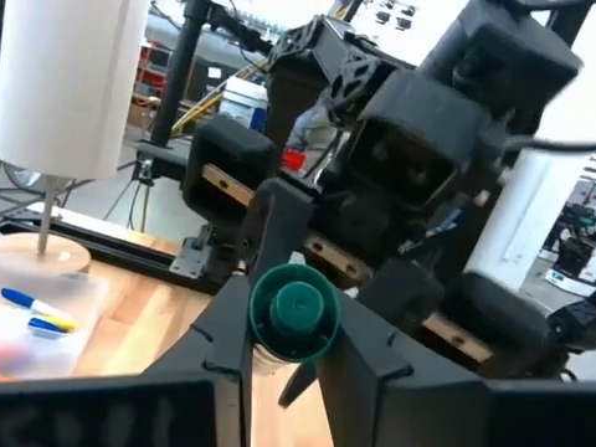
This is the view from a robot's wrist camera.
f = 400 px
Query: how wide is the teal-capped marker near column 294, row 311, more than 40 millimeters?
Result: nope
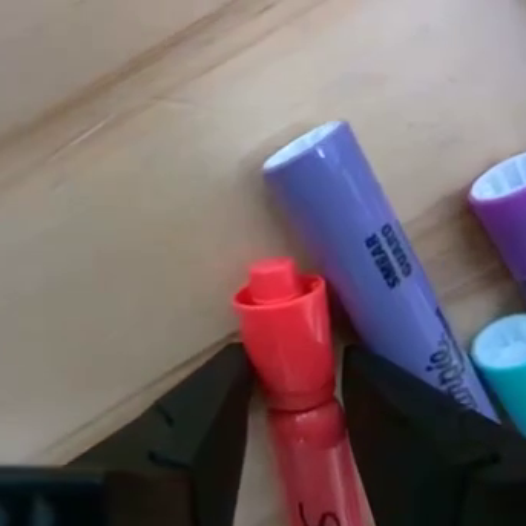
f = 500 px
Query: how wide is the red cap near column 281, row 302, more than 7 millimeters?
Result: yep
